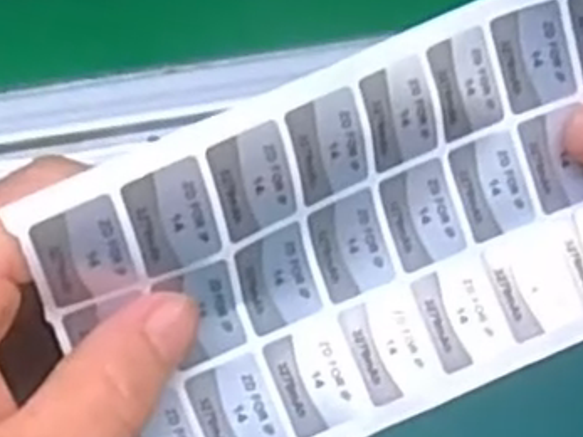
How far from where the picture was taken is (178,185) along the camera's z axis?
23.3 cm

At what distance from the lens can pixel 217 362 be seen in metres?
0.256

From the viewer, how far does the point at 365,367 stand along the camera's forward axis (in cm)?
26.2

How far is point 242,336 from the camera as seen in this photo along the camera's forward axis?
25.7cm

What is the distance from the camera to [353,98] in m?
0.247

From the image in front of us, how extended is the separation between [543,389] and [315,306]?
6.1cm

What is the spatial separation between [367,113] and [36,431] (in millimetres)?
101

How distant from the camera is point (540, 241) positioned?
27.2 centimetres

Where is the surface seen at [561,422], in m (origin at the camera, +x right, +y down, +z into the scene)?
(0.067, 0.050, 0.262)

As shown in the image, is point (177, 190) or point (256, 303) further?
point (256, 303)

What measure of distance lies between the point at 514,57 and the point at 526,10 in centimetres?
1.2

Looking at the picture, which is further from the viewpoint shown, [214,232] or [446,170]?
[446,170]

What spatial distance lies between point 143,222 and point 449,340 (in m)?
0.084

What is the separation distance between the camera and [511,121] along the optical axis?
0.269m

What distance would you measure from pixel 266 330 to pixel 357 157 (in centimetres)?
4.7

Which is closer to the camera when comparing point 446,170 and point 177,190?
point 177,190

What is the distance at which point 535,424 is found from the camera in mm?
262

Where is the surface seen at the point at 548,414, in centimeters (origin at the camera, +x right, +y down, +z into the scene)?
(6.4, 4.8, 26.3)

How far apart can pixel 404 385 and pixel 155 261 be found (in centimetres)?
7.0

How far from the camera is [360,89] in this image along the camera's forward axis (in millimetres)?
248

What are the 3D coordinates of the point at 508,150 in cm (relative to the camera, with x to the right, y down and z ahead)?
(5.5, -1.7, 27.0)
